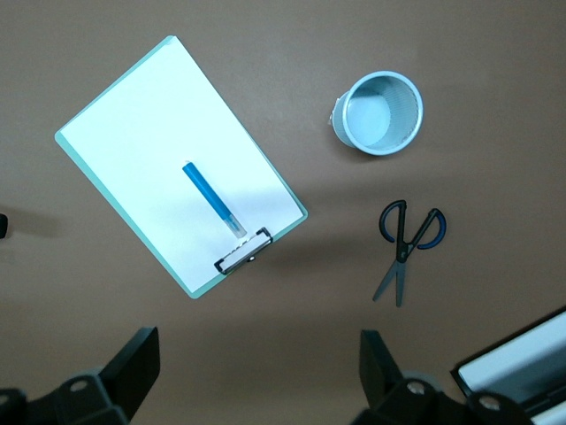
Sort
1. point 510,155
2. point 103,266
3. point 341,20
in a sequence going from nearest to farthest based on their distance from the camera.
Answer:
1. point 341,20
2. point 510,155
3. point 103,266

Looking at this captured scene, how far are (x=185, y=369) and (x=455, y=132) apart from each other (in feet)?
1.793

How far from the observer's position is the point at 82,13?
0.447 meters

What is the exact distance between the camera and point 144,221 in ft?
1.641

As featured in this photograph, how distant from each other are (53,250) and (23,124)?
184mm

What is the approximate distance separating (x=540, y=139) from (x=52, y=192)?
701 mm

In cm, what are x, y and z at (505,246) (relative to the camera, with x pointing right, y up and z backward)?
(32.9, -4.8, -50.6)

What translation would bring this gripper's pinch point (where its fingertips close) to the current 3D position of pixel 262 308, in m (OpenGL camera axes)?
(-0.025, -0.086, -0.364)

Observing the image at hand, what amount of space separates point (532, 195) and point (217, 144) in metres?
0.459

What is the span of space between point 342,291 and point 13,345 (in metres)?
0.530

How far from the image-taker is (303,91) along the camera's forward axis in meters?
0.465

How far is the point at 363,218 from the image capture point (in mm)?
499

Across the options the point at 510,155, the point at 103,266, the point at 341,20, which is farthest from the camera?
the point at 103,266

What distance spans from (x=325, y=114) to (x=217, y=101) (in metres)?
0.148

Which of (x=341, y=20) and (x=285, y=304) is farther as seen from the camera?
(x=285, y=304)

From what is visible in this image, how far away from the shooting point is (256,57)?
45.7 centimetres

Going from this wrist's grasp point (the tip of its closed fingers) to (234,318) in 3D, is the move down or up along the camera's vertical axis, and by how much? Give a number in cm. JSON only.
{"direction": "down", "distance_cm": 10.2}

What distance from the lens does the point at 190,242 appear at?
19.88 inches

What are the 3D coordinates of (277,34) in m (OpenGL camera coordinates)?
(-0.010, 0.237, -0.451)

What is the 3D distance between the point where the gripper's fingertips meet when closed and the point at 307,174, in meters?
0.346

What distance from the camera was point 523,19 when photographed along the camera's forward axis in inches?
17.55

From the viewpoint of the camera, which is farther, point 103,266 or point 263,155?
point 103,266

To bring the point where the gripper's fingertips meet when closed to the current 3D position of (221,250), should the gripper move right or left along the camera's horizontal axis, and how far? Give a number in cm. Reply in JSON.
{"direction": "left", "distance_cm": 8.3}

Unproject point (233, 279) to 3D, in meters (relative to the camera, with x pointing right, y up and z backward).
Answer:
(-0.079, -0.099, -0.519)

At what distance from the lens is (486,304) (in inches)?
20.64

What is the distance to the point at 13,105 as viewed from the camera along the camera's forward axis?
0.470 m
